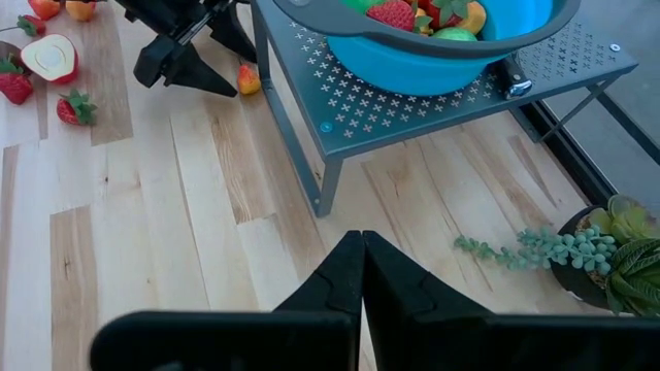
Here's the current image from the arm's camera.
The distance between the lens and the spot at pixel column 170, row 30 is 37 centimetres.
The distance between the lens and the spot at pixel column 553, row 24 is 20 centimetres.
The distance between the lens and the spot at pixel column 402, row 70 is 23 centimetres.
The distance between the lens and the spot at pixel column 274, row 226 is 36 centimetres.
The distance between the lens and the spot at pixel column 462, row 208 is 39 centimetres.
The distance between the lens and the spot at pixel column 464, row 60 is 20 centimetres.
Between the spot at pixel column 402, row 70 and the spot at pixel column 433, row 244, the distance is 21 centimetres.
